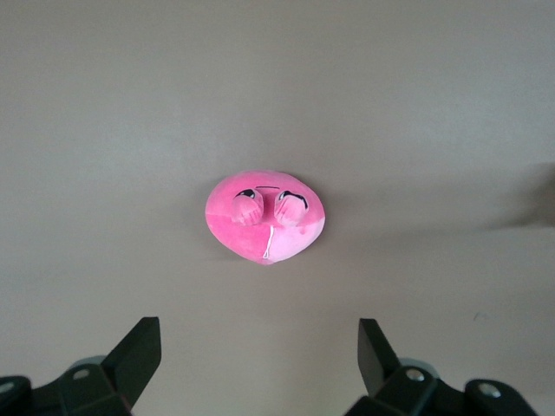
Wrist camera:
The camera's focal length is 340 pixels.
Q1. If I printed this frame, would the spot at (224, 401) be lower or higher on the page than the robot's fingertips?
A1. Lower.

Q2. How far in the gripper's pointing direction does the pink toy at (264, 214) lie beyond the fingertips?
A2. Roughly 0.314 metres.

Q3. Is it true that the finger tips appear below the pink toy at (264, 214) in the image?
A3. Yes.

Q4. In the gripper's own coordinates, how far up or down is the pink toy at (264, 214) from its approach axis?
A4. Up 0.031 metres.

